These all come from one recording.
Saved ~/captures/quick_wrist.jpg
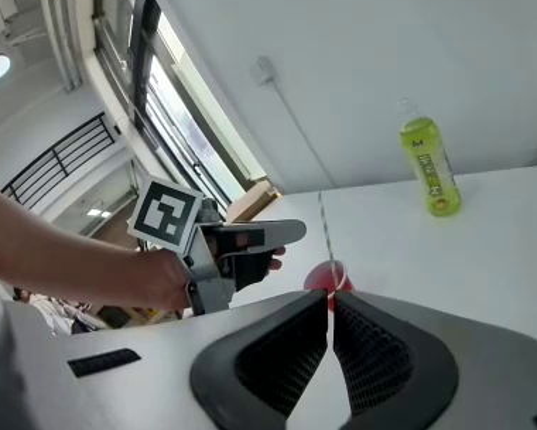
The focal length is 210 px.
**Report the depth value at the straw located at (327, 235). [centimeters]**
The straw located at (327, 235) has a depth from the camera of 54 centimetres.

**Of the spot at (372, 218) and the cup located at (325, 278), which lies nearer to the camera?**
From the camera's viewpoint, the closer of the spot at (372, 218) and the cup located at (325, 278) is the cup located at (325, 278).

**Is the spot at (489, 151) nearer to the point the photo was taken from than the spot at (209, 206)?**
nope

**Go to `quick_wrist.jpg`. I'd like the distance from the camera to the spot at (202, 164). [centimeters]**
The z-distance from the camera to the spot at (202, 164) is 254 centimetres.

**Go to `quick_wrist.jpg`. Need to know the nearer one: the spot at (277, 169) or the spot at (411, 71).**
Looking at the spot at (277, 169) and the spot at (411, 71), the camera sits closer to the spot at (411, 71).

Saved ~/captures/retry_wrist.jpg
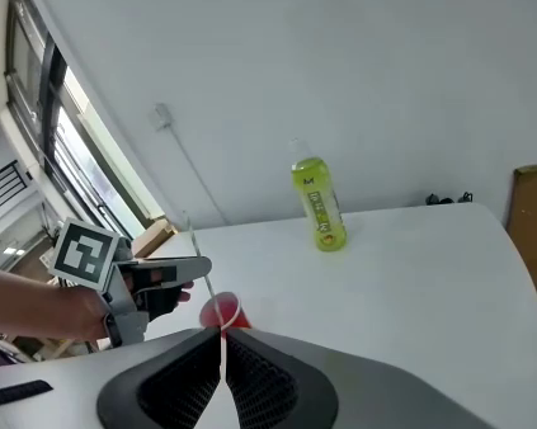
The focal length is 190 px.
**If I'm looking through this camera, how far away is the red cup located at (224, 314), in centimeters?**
The camera is separated from the red cup located at (224, 314) by 28 centimetres.

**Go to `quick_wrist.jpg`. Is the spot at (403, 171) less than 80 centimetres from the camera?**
yep

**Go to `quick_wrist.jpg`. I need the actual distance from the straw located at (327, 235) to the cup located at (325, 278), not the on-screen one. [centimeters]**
The direct distance between the straw located at (327, 235) and the cup located at (325, 278) works out to 24 centimetres.

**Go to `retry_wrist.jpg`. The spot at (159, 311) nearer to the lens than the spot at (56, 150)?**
yep

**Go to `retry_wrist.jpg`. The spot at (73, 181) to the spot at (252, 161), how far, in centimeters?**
Taking depth into account, the spot at (73, 181) and the spot at (252, 161) are 285 centimetres apart.

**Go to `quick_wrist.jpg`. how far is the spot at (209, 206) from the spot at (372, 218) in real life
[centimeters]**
The straight-line distance between the spot at (372, 218) and the spot at (209, 206) is 36 centimetres.

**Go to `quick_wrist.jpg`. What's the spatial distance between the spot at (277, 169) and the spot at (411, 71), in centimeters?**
Measured in 3D, the distance from the spot at (277, 169) to the spot at (411, 71) is 74 centimetres.

